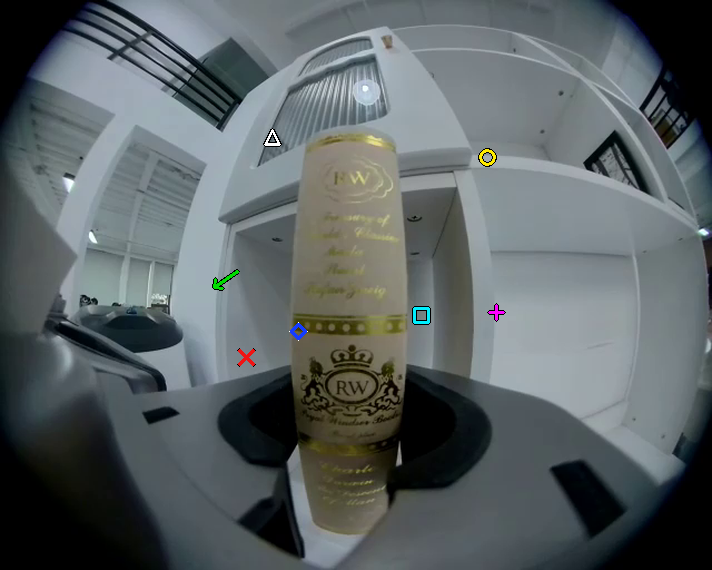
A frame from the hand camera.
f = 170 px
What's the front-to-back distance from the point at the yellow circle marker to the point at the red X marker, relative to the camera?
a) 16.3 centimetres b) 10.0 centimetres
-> b
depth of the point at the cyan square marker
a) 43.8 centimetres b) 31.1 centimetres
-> b
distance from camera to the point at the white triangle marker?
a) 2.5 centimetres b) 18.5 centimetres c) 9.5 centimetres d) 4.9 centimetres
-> b
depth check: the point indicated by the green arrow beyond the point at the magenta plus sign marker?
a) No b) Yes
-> b
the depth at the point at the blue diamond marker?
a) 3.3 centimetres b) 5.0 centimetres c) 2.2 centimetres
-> b
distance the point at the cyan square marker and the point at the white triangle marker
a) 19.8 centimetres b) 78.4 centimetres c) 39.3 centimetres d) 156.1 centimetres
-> c
